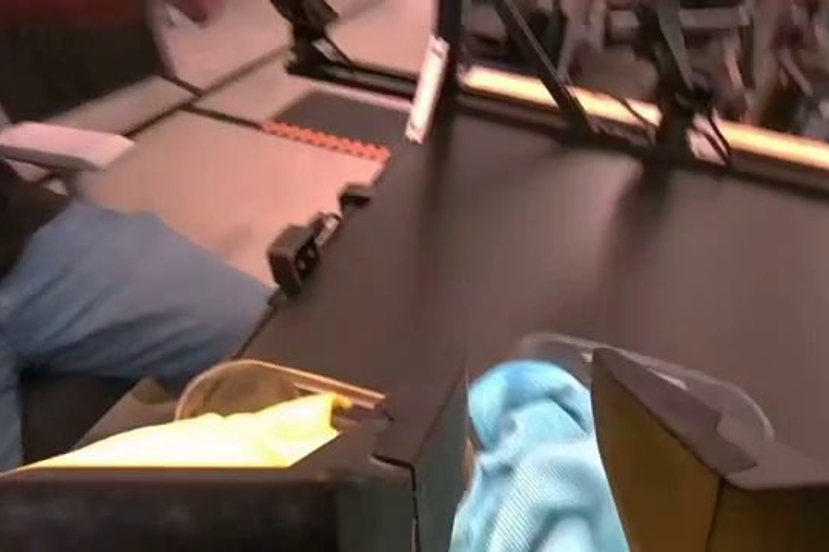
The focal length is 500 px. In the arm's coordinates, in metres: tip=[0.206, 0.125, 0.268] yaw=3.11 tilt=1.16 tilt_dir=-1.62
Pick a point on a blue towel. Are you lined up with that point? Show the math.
Blue towel: at (536, 506)
Going straight down, the gripper lands: below the picture
Offset right in the picture ≈ 0.023 m
Offset up in the picture ≈ 0.035 m
Picture right, in the arm's axes = (cos(yaw), sin(yaw)) = (cos(3.11), sin(3.11)) = (-1.000, 0.032)
Picture up, in the arm's axes = (-sin(yaw), cos(yaw)) = (-0.032, -1.000)
Move = offset right × picture right + offset up × picture up = 0.023 × (-1.000, 0.032) + 0.035 × (-0.032, -1.000) = (-0.024, -0.034) m
Target = tip + move = (0.206, 0.125) + (-0.024, -0.034) = (0.182, 0.091) m
Length of the move = √((-0.024)² + (-0.034)²) = 0.042 m
Lined up (within 0.02 m)? 0.042 ≥ 0.02, so no
